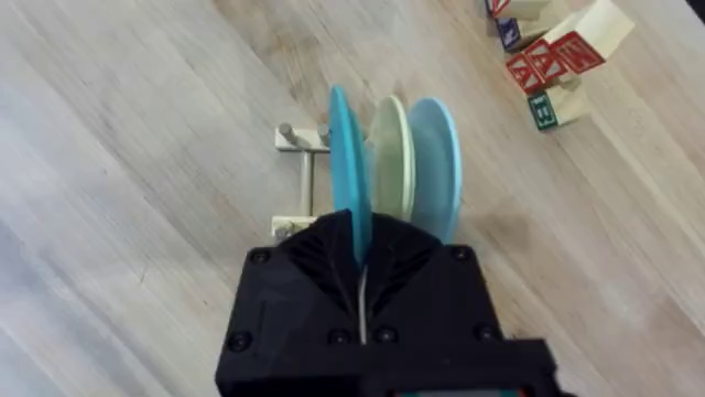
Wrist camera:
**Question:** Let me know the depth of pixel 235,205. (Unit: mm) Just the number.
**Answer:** 318

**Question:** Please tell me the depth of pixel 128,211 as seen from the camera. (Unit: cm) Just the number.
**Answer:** 31.1

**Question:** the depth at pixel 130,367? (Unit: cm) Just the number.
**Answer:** 31.2

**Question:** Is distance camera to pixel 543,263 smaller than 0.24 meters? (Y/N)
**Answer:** N

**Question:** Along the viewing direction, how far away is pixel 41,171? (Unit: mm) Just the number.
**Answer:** 306

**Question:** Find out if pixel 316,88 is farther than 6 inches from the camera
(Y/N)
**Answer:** Y

